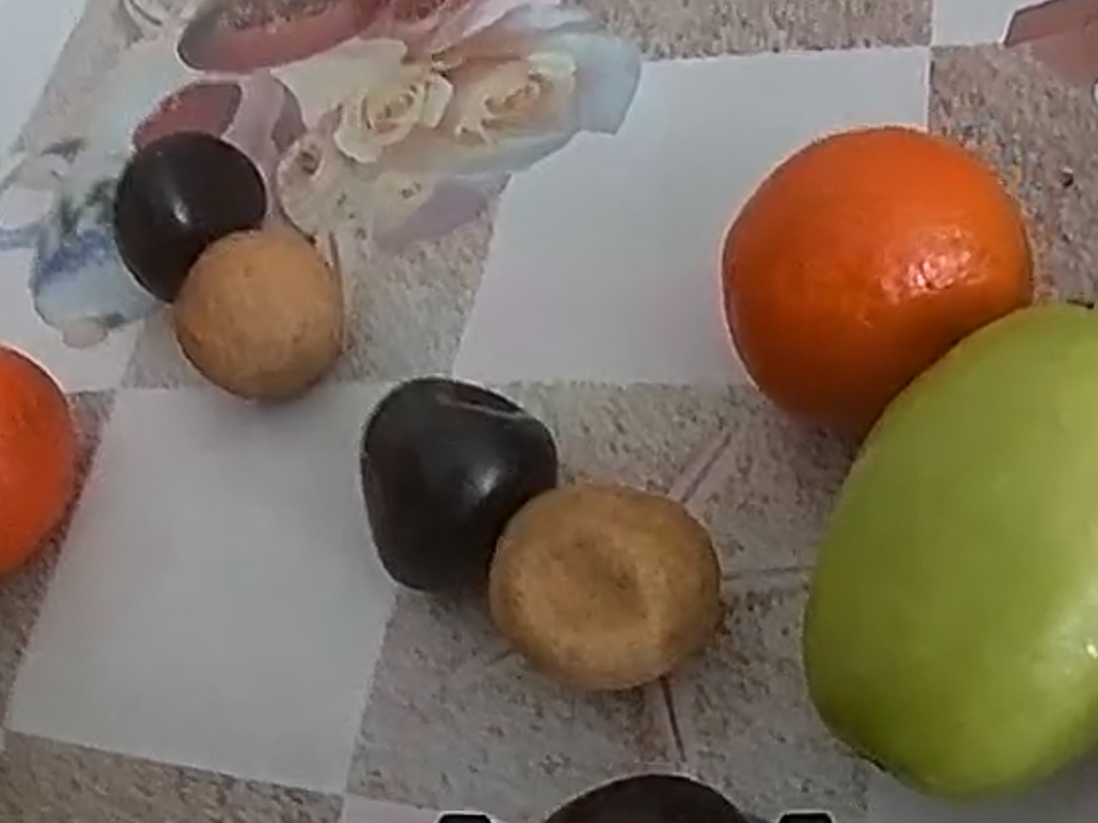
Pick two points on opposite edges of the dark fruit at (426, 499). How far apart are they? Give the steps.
Real size ≈ 2.5 cm
Edge pixels: (382, 561), (501, 396)
Size in the image = √((501 - 382)² + (561 - 396)²) = 203 px
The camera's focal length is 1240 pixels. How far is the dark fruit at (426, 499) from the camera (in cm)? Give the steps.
Depth = focal length × real size / size in the image = 1240 × 2.5 / 203 = 15.3 cm
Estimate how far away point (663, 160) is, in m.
0.180
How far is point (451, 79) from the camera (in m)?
0.203
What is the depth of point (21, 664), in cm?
17.9
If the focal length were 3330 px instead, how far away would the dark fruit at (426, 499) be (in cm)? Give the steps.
Depth = focal length × real size / size in the image = 3330 × 2.5 / 203 = 41.0 cm
